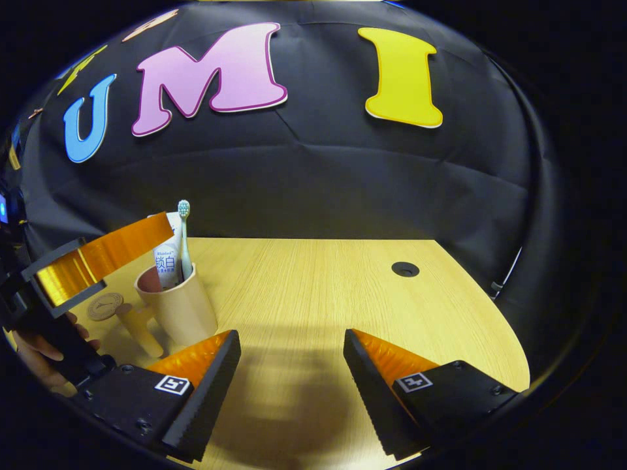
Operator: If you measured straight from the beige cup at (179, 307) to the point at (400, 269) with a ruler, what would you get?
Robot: 38.6 centimeters.
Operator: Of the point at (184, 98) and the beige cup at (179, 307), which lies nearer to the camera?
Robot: The beige cup at (179, 307).
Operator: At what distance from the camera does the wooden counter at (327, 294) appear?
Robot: 32.6 centimeters.
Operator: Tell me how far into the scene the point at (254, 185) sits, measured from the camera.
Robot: 43.2 centimeters.
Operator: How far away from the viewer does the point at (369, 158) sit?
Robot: 40.3 centimeters.
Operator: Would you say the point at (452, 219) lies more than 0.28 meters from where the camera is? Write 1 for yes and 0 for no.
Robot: 1
